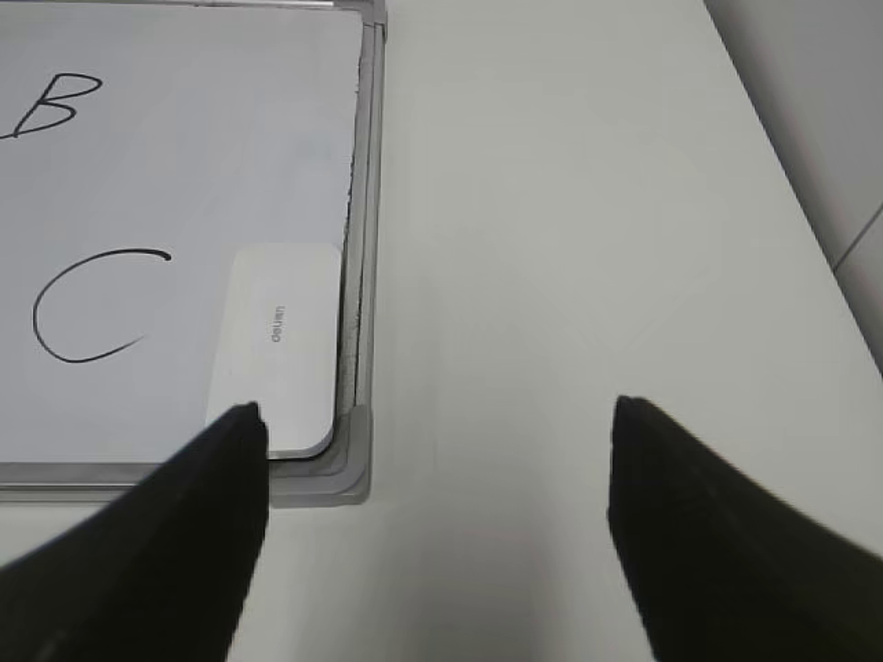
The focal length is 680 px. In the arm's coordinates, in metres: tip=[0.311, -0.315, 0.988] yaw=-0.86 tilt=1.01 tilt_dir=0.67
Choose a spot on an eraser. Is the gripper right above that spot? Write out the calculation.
Eraser: at (278, 345)
Where the gripper would land: (397, 636)
Gap right in the image ~ -0.065 m
Gap up in the image ~ 0.130 m
Image right, in the arm's axes = (cos(yaw), sin(yaw)) = (cos(-0.86), sin(-0.86)) = (0.652, -0.758)
Image up, in the arm's axes = (-sin(yaw), cos(yaw)) = (0.758, 0.652)
Move = gap right * image right + gap up * image up = -0.065 * (0.652, -0.758) + 0.130 * (0.758, 0.652) = (0.056, 0.134) m
Goal = tip + move = (0.311, -0.315) + (0.056, 0.134) = (0.367, -0.181) m
Distance to move = sqrt(0.056**2 + 0.134**2) = 0.145 m
Lined up (within 0.02 m)? 0.145 >= 0.02, so no
